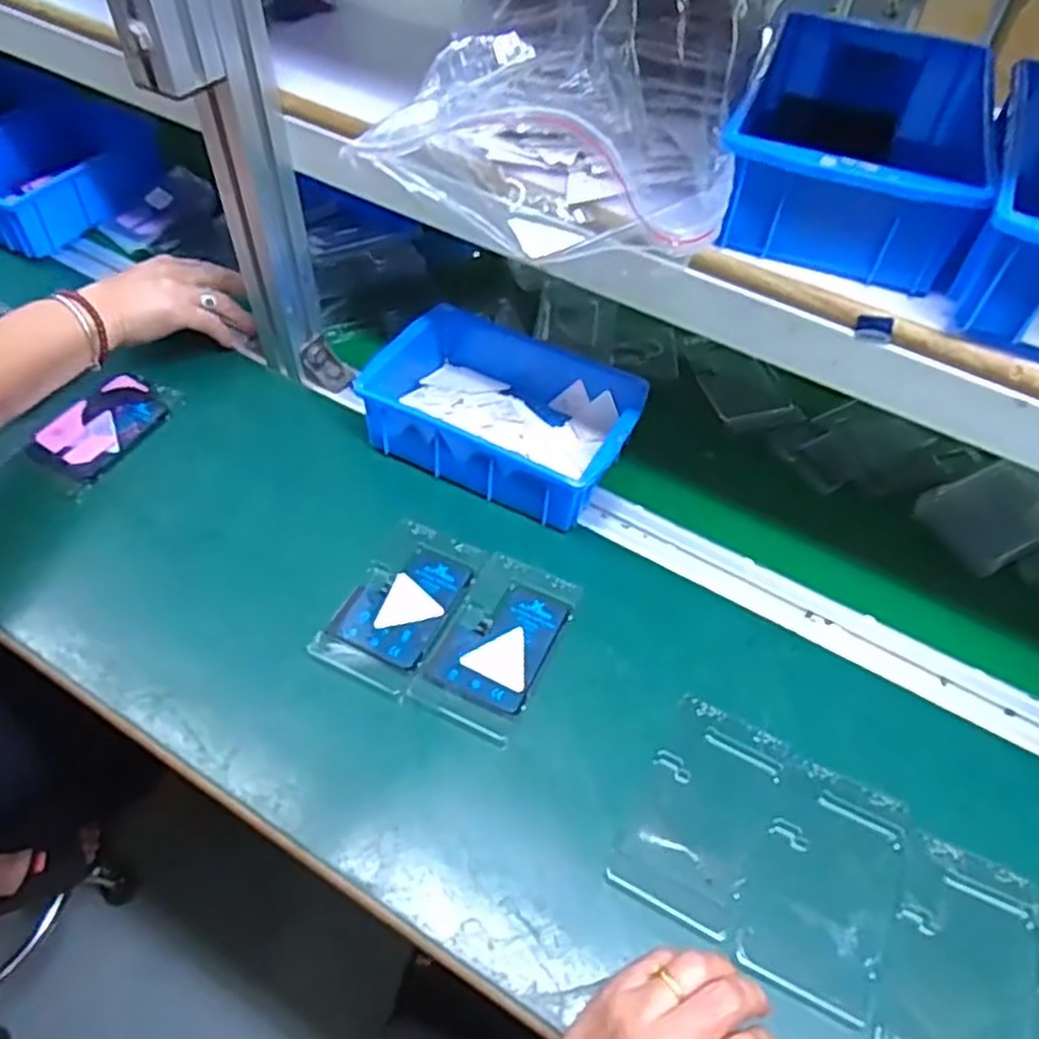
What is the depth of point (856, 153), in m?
0.42
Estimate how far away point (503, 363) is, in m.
0.60
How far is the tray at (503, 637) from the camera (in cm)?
53.2
